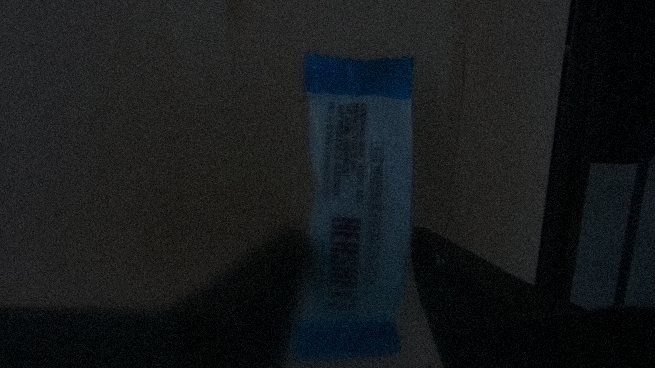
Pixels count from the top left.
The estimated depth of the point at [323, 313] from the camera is 9.8 centimetres.
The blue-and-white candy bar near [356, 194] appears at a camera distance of 9.2 centimetres.
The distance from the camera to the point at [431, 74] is 10.6 centimetres.
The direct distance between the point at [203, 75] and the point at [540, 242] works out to 13.7 centimetres.
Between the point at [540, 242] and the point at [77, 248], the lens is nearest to the point at [77, 248].
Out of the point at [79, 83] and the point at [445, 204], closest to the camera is the point at [79, 83].
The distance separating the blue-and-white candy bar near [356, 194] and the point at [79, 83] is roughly 7.4 centimetres.
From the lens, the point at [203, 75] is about 8.7 centimetres away.
